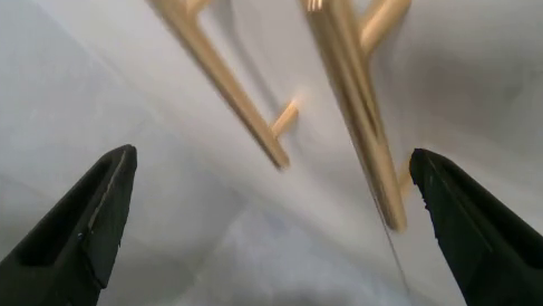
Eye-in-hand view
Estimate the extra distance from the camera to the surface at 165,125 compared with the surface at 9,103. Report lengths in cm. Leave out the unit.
18.2
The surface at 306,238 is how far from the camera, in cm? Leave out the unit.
78.8
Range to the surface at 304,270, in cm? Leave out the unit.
76.0
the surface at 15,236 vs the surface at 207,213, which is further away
surface at 207,213
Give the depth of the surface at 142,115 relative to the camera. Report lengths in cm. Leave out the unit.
61.4
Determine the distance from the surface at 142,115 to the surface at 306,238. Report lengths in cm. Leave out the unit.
42.3
